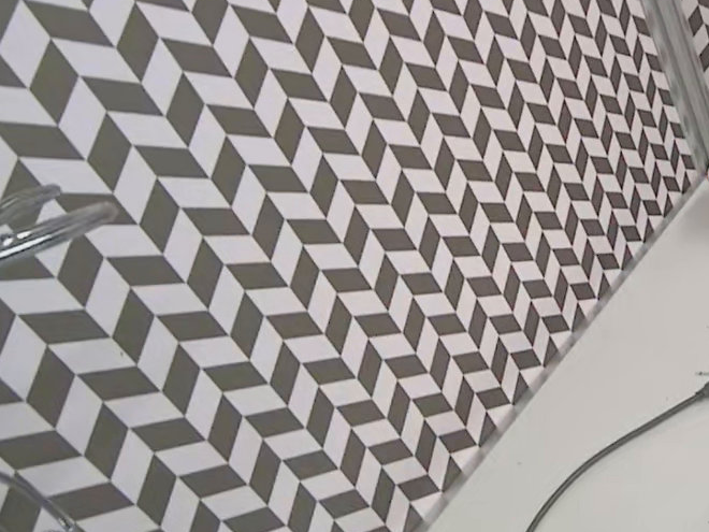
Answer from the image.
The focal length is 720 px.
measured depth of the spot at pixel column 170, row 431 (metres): 0.511
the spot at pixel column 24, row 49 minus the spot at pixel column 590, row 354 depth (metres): -0.129
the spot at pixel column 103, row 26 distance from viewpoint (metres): 0.500
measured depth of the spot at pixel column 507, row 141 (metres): 0.652
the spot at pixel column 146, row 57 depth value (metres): 0.511
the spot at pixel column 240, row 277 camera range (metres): 0.535
